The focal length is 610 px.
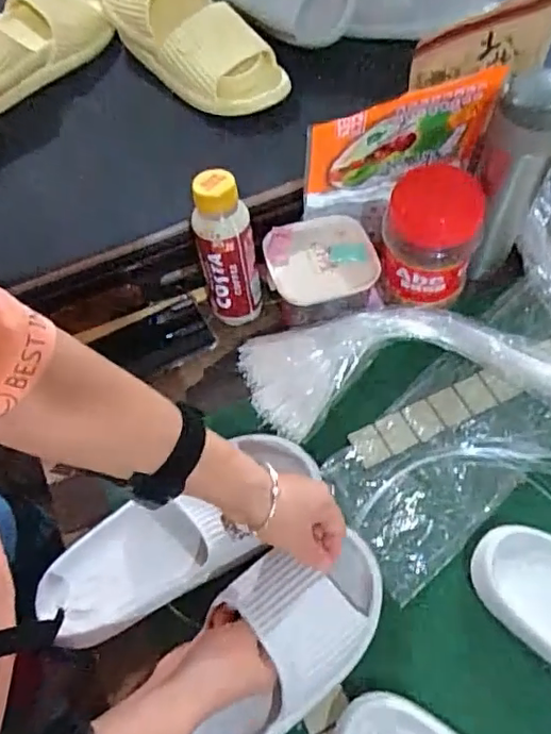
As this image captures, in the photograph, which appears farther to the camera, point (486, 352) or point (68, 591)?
point (486, 352)

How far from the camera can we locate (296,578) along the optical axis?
475 mm

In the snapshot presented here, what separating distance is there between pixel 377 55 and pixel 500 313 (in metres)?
0.353

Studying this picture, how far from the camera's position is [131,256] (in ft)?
2.035

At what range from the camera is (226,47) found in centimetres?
66.5

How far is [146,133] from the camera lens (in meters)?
0.687

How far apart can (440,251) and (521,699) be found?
38.8 centimetres

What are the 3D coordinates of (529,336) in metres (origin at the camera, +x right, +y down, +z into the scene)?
(0.251, -0.030, 0.608)

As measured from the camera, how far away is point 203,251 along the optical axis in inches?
22.98

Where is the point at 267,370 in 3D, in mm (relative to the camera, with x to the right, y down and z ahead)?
(-8, 4, 609)

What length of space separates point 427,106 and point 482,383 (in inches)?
10.67

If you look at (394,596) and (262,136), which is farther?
(262,136)

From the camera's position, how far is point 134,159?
0.665 metres

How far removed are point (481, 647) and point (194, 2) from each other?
0.745 metres

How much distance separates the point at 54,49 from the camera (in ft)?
2.332

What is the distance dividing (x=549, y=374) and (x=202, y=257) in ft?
1.168

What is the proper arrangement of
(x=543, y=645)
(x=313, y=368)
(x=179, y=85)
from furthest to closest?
1. (x=179, y=85)
2. (x=313, y=368)
3. (x=543, y=645)

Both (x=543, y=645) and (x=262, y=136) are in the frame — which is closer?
(x=543, y=645)

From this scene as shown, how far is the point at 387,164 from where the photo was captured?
0.596 metres

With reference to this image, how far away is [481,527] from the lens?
0.551 meters

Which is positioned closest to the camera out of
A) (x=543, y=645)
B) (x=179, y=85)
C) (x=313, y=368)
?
(x=543, y=645)

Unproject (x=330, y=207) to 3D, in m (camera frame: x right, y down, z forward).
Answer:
(0.058, -0.170, 0.652)

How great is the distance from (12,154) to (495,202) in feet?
1.723
